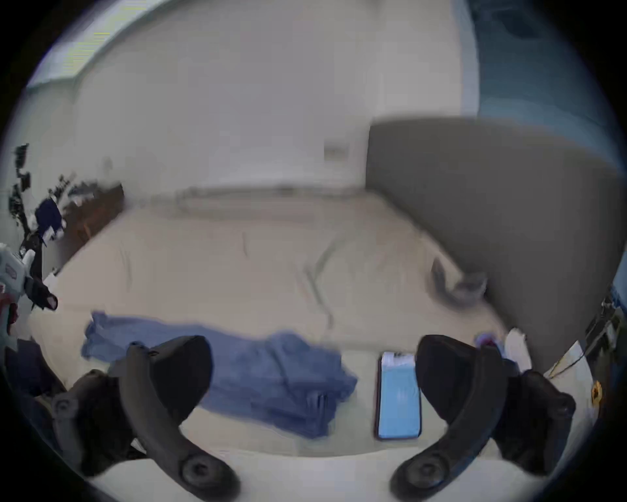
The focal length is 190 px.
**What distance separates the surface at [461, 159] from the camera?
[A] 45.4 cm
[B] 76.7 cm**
[A] 45.4 cm

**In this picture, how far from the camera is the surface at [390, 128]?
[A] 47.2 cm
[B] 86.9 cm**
[B] 86.9 cm

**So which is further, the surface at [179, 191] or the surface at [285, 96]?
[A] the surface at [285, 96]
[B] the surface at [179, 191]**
[B] the surface at [179, 191]

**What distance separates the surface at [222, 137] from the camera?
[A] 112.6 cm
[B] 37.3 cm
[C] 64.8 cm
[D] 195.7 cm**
[A] 112.6 cm

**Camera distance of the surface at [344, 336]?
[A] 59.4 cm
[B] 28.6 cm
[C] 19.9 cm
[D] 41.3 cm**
[D] 41.3 cm

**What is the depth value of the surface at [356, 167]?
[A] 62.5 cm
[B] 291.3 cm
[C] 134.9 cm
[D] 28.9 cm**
[C] 134.9 cm

